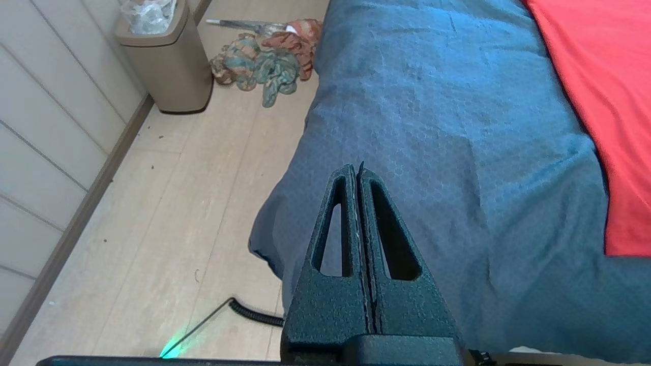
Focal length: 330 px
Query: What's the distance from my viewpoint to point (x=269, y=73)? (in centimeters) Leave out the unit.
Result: 113.1
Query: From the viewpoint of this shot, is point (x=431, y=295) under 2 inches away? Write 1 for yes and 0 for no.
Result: 0
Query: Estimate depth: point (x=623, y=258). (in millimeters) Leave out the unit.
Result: 284
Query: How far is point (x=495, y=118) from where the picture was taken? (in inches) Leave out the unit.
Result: 12.7
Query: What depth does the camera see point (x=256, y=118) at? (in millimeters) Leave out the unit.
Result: 1043
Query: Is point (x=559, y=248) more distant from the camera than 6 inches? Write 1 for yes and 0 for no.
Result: 1
